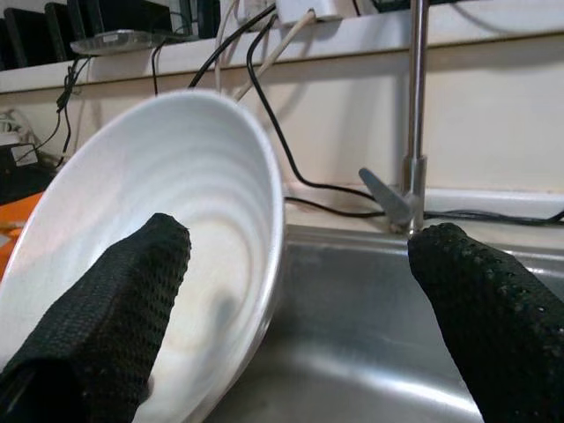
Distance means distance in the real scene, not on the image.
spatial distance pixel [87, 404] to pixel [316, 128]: 447mm
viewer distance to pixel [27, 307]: 184mm
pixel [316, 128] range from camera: 474mm
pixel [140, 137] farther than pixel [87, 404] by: 143mm
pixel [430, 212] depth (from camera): 426mm
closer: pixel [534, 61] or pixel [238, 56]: Pixel [534, 61]
